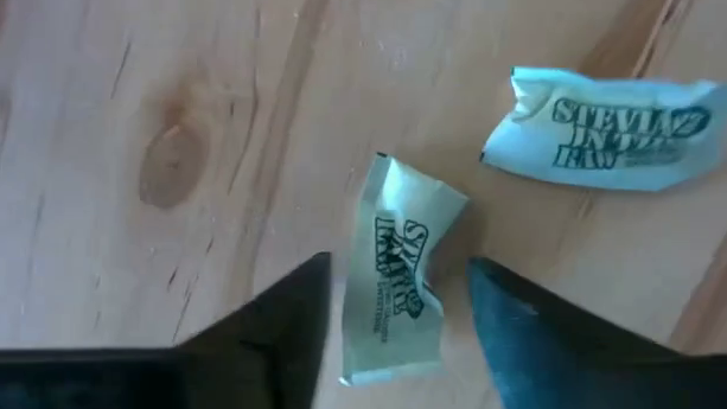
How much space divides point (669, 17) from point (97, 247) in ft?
0.555

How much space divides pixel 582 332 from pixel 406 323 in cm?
4.4

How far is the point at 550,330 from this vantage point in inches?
2.60

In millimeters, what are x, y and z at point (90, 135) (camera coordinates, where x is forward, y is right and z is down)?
(108, -76, -19)

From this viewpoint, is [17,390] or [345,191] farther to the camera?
[345,191]

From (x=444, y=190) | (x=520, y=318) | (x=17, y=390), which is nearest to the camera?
(x=17, y=390)

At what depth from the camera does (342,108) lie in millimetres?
104

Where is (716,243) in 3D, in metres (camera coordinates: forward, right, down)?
(0.106, 0.101, 0.011)

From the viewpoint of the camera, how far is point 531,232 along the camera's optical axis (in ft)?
0.353

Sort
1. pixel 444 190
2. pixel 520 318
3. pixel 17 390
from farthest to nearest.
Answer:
pixel 444 190 > pixel 520 318 > pixel 17 390

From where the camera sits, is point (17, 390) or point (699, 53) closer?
point (17, 390)

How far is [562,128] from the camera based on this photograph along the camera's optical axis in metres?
0.096

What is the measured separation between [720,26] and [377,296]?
0.112 m

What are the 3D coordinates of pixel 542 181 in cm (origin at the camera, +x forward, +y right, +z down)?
(10.5, 5.0, -0.6)

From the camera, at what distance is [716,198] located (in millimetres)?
104

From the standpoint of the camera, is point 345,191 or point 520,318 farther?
point 345,191

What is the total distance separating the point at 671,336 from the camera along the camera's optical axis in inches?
4.37

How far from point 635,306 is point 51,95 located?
0.176 m

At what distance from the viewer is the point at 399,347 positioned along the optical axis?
0.318ft

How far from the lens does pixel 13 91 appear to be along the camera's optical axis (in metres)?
0.107

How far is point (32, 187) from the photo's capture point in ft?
0.364

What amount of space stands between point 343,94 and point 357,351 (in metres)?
0.067

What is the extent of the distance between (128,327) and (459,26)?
0.424ft
